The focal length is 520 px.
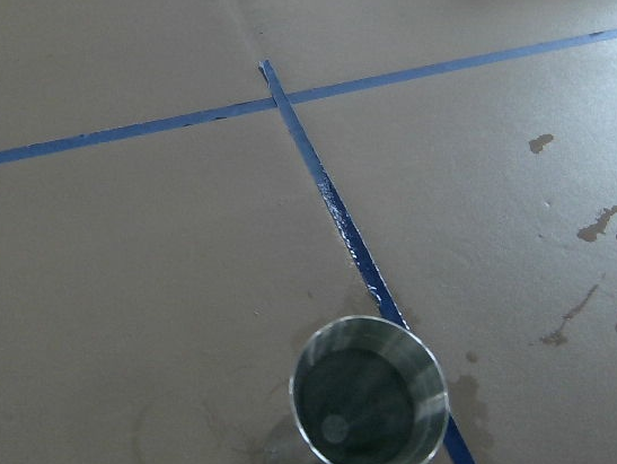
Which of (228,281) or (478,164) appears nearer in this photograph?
(228,281)

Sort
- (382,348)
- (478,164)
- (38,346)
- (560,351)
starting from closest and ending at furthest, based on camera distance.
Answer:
(382,348), (38,346), (560,351), (478,164)

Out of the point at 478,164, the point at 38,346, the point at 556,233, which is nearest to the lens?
the point at 38,346

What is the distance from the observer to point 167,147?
33.5 centimetres

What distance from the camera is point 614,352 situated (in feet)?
1.00

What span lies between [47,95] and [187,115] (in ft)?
0.31

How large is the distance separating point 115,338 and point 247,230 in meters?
0.10

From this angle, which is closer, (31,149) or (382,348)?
(382,348)

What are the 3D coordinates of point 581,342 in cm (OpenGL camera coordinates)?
(15.6, -6.3, -30.5)

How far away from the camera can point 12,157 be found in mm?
314

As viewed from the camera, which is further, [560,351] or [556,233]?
[556,233]

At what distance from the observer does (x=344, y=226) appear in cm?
32.3

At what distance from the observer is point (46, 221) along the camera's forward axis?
0.968 ft

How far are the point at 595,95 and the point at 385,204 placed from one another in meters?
0.22

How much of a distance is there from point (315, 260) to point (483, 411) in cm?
12.0

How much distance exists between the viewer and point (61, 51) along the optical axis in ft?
1.20

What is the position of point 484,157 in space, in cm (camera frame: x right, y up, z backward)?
(12.3, 5.2, -37.0)

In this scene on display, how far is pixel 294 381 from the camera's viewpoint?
182 mm

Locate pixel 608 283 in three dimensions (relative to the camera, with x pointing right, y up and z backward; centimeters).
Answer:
(18.5, -3.2, -32.9)

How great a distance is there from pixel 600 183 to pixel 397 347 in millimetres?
267

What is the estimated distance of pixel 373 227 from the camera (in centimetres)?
32.6

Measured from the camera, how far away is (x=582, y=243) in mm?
343

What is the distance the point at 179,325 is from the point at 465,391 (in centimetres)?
15.4
